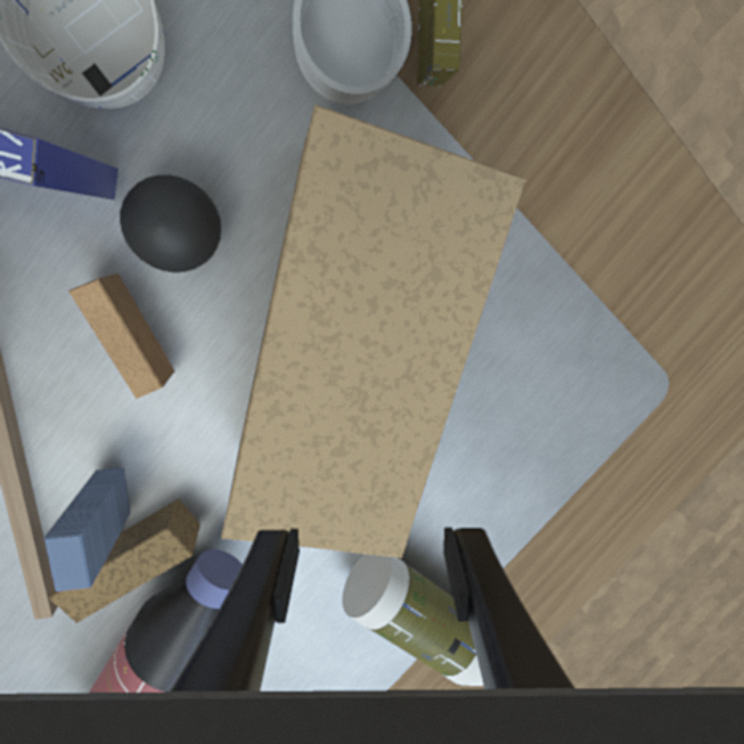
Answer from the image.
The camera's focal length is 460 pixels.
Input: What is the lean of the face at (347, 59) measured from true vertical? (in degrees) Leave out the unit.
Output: 90
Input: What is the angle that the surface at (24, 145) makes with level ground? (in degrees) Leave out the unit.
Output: 1
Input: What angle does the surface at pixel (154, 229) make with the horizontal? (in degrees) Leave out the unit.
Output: 10
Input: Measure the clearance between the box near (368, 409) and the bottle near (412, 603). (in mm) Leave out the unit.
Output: 50
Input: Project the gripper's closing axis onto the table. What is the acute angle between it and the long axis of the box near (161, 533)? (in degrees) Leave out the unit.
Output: 28
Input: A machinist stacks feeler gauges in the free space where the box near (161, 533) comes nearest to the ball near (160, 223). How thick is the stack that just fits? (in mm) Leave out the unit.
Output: 134
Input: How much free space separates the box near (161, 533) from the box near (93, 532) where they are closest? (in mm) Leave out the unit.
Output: 8
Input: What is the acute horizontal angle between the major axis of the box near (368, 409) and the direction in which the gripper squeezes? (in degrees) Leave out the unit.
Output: 74
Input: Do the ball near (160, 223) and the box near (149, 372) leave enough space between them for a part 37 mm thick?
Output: No.
